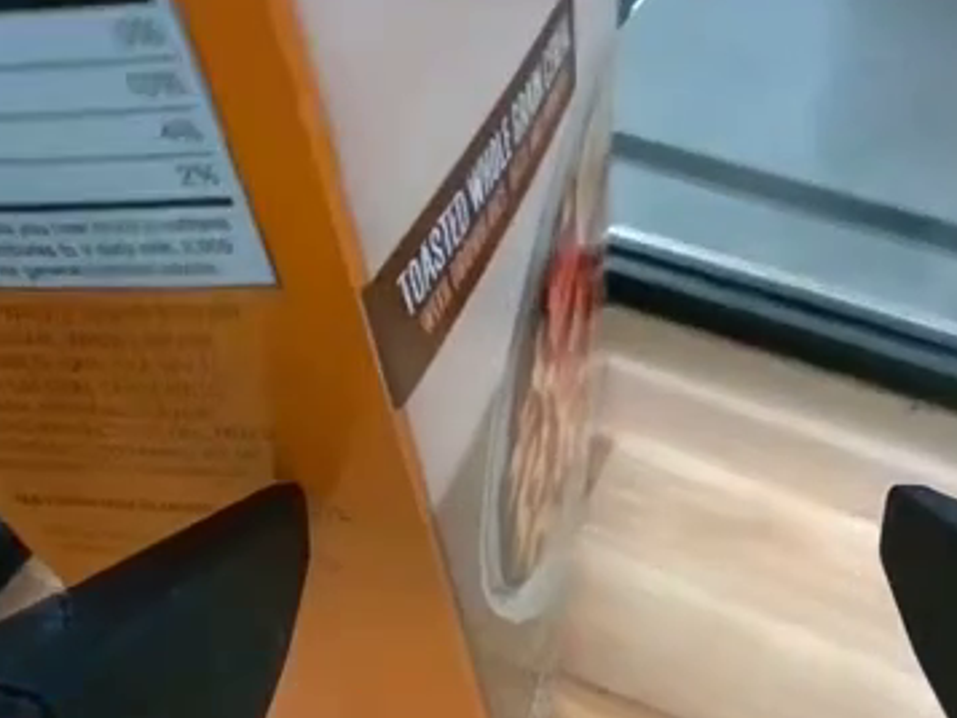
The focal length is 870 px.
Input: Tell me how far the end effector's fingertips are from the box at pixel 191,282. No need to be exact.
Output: 0.06 meters
